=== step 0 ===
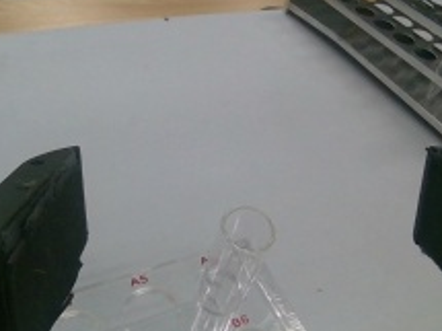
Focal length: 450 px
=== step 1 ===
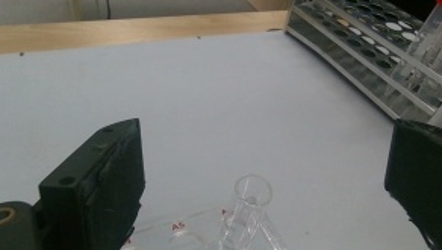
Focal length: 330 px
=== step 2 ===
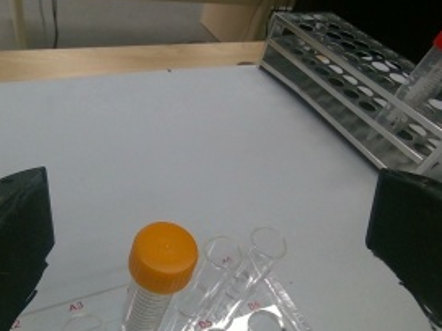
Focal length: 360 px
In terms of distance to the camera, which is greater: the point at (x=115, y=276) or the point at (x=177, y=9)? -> the point at (x=177, y=9)
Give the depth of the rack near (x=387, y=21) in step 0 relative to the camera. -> around 38.6 centimetres
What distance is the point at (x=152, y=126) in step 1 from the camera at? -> around 29.6 centimetres
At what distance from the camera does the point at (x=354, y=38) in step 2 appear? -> around 45.3 centimetres
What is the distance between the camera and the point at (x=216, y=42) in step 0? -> around 39.8 centimetres
